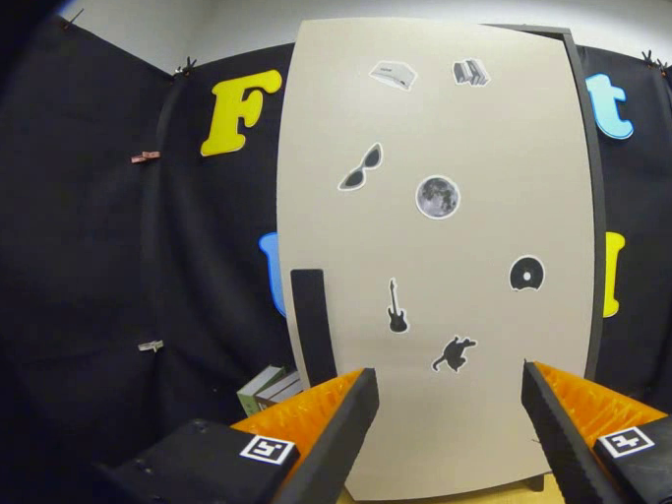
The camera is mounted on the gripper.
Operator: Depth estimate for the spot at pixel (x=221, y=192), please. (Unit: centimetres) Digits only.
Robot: 65.4
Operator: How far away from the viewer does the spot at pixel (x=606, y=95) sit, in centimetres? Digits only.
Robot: 34.4
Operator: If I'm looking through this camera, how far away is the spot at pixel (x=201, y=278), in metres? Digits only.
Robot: 0.675
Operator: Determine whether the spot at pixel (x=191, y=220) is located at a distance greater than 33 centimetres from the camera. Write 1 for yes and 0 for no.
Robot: 1
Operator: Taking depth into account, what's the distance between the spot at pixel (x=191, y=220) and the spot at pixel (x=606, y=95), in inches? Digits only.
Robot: 35.6
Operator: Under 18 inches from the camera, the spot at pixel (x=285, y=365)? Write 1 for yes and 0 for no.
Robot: 0
